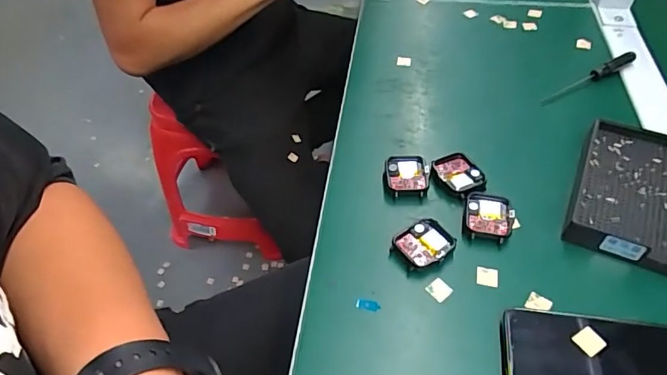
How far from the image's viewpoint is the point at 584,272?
0.366 m

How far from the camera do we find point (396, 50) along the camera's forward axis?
0.559 m

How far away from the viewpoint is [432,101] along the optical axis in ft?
1.670

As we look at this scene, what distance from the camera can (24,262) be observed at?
0.266m

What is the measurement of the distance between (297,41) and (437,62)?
472 millimetres

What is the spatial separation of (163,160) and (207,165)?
37.9cm

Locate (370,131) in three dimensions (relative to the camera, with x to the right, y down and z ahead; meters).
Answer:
(0.037, -0.057, 0.476)

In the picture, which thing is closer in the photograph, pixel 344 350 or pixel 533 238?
pixel 344 350

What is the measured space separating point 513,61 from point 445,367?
40.8 cm

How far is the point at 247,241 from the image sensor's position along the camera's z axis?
116.7cm

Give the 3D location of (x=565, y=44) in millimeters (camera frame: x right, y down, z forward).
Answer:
(279, -172, 573)

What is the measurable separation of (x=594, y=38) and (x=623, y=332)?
15.63 inches

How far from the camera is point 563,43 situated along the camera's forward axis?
1.883ft

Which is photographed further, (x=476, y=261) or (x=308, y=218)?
(x=308, y=218)

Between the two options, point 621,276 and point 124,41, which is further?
point 124,41

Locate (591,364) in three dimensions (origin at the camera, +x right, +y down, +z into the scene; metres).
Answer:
(0.167, 0.115, 0.302)

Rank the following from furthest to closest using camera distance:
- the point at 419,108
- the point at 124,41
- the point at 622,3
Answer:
the point at 124,41 → the point at 622,3 → the point at 419,108

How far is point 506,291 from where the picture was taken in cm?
35.0

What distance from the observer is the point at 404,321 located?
13.25 inches

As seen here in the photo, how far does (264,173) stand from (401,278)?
501 mm

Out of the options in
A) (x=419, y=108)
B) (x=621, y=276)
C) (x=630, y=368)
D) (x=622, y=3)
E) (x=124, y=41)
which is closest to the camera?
(x=630, y=368)

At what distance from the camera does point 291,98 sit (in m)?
0.911

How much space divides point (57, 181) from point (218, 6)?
42.4cm
